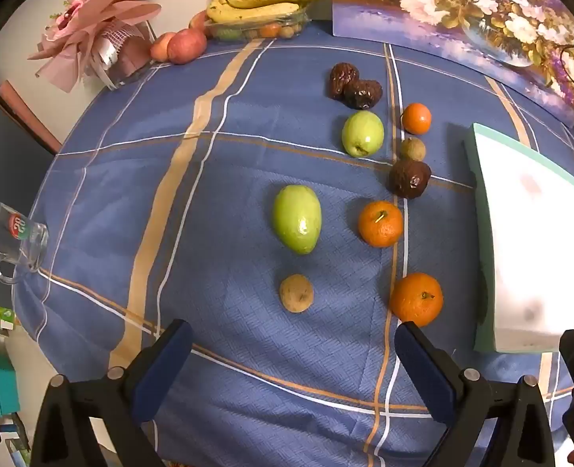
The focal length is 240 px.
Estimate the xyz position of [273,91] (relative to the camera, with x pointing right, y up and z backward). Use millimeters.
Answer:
(-17, 177, -264)

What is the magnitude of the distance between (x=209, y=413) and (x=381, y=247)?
0.195 m

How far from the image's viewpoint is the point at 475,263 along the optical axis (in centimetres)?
16.8

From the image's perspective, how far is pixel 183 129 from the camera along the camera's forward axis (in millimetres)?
260

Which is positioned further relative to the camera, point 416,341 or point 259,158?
point 259,158

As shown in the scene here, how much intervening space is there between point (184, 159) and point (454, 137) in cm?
30.6

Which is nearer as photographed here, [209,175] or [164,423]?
[164,423]

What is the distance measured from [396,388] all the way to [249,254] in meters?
0.159

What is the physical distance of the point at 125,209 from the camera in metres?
0.231

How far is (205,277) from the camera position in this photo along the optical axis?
19.3 cm

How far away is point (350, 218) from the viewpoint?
0.644 ft

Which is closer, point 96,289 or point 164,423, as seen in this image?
point 164,423

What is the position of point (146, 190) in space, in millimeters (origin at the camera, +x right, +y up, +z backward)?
(-156, 50, -235)

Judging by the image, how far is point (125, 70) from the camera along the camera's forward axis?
0.335 meters

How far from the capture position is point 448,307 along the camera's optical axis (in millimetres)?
159

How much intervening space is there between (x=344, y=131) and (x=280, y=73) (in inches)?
6.18

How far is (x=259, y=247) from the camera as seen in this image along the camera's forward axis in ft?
0.644

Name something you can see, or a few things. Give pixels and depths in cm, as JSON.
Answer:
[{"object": "blue plaid tablecloth", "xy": [247, 137], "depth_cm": 24.0}]
